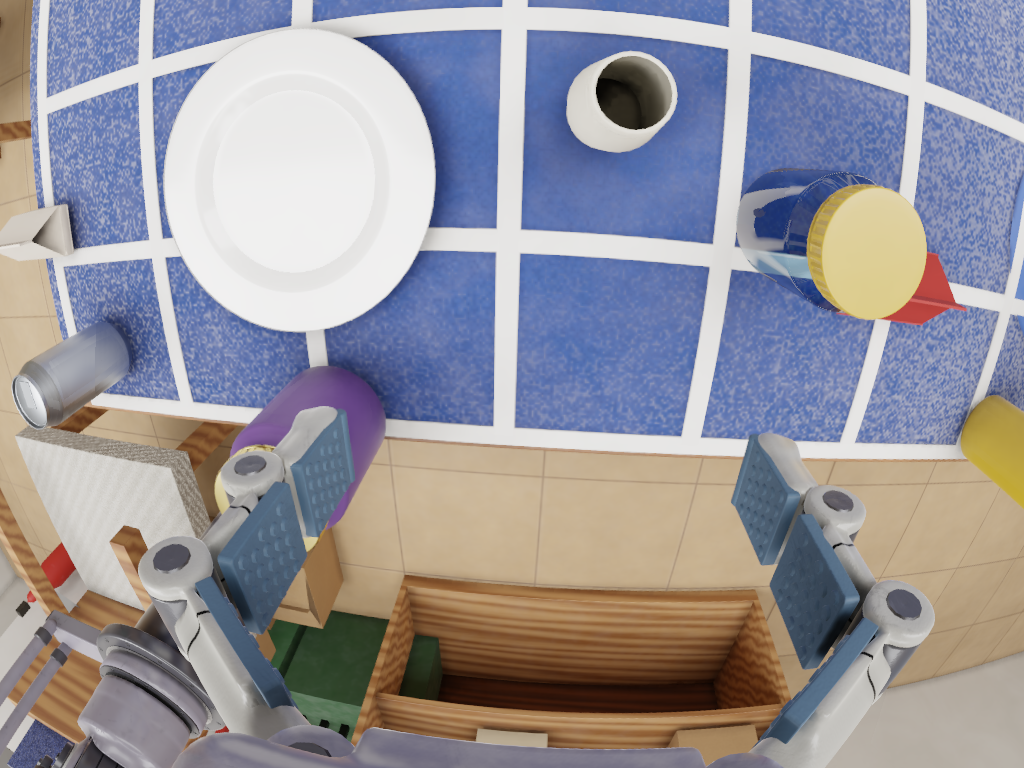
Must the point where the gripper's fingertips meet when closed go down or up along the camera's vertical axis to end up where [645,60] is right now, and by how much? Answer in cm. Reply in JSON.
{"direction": "up", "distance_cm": 15.6}

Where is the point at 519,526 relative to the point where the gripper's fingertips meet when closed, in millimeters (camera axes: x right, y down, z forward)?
(11, 369, 1272)

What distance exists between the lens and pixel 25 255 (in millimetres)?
353

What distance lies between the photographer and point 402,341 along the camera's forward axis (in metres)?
0.387

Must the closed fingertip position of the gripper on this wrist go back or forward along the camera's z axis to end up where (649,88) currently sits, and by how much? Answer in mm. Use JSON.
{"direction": "forward", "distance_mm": 118}

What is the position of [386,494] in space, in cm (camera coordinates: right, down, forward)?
(-34.3, 30.2, 140.2)

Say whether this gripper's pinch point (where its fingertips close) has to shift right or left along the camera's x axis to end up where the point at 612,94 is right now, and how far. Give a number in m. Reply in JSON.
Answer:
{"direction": "right", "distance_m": 0.055}

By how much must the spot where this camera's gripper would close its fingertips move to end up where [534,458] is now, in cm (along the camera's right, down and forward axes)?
(4.7, 16.6, 117.3)

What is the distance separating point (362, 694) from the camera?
1.359 meters

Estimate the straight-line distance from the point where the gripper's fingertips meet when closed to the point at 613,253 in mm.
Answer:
240

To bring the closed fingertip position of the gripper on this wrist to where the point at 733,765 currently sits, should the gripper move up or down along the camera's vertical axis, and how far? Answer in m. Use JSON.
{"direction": "down", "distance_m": 0.029}

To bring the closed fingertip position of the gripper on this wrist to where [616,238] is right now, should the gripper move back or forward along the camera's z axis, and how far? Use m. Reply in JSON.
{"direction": "forward", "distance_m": 0.202}

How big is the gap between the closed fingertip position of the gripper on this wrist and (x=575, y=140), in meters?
0.253

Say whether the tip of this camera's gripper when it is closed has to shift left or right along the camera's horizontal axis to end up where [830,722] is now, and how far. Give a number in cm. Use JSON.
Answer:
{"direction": "right", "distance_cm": 3.9}

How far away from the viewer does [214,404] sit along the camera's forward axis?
0.425 m

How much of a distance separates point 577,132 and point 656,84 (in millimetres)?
50

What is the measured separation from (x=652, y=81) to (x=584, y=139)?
0.160 feet

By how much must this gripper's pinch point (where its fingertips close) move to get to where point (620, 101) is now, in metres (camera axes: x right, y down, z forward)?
(0.060, -0.199, 0.162)

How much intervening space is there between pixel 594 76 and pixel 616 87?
0.426 feet

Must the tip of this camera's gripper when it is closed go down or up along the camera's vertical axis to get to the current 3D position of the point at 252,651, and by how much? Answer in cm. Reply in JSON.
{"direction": "down", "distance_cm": 2.1}
